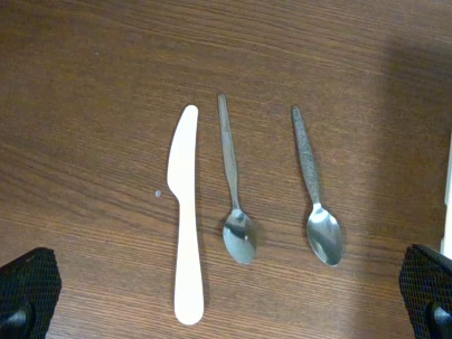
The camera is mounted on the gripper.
Operator: how much further forward from the gripper tips to the steel spoon at (325, 234)
[inches] A rough figure will do. Tell me briefly.
Robot: Close to 6 inches.
Operator: The steel spoon at (325, 234) sideways from the fingers: how far (inches)? A rough figure will do. Tell me briefly.
Robot: Around 3 inches right.
Operator: Compute the distance along the gripper's forward axis from the finger tips to the white knife. [inches] A rough figure will do. Tell me briefly.
Robot: Approximately 8 inches.
Operator: Which direction, left or right, aligns the end effector with the white knife? Answer in a sentence.
Robot: The answer is left.
